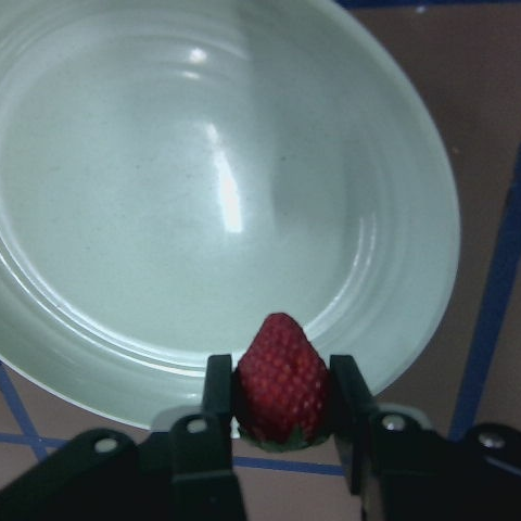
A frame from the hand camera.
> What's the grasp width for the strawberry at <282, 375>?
2.5 centimeters
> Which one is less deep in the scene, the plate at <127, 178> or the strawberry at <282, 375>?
the strawberry
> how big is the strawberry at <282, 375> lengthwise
3.8 centimeters
